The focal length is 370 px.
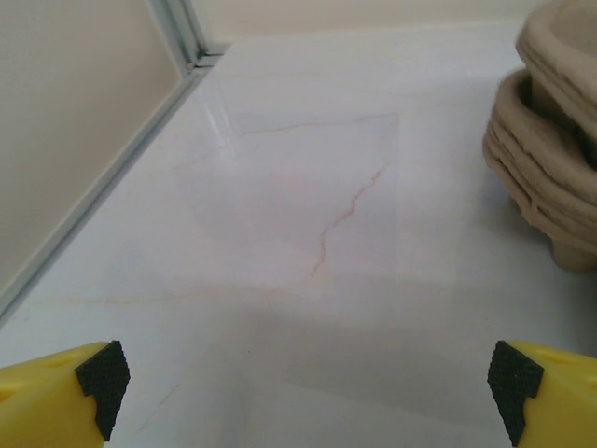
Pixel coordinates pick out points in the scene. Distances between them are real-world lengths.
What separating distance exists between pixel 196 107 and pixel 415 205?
236 mm

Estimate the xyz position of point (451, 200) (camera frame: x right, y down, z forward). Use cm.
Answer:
(9.2, -1.4, 22.2)

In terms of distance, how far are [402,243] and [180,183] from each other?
171mm

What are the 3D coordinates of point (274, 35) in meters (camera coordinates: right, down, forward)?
(-0.030, -0.233, 0.453)

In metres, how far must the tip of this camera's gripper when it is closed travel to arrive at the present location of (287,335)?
0.09

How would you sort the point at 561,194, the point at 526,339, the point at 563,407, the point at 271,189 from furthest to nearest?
the point at 271,189, the point at 526,339, the point at 561,194, the point at 563,407

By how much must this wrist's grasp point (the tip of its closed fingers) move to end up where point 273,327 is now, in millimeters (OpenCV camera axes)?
(-15, 18, 95)

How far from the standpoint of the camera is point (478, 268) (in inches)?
7.46

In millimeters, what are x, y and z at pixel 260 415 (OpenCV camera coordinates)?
(-17, 85, 161)

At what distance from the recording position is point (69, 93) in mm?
341

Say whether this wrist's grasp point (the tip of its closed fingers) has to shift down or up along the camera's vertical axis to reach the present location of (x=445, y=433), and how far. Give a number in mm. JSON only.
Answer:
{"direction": "down", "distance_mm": 49}

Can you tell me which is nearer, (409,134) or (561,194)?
(561,194)

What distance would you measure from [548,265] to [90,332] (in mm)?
248

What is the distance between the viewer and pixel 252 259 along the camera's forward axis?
0.720 ft

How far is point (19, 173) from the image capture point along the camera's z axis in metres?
0.30

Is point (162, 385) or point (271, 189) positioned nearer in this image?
point (162, 385)

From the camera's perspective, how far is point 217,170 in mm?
282

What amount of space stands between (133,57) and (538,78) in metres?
0.41

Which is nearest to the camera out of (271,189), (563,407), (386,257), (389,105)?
(563,407)

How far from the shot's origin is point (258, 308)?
0.20 m

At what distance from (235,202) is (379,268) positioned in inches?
4.35

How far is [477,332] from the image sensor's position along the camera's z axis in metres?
0.17

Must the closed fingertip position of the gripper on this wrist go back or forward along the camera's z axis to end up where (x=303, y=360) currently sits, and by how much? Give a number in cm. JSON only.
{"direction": "forward", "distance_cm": 8.1}

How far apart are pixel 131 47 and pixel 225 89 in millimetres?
136

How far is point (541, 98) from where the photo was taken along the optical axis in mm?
158

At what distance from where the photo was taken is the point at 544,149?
13.9cm

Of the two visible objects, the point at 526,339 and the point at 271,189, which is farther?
the point at 271,189
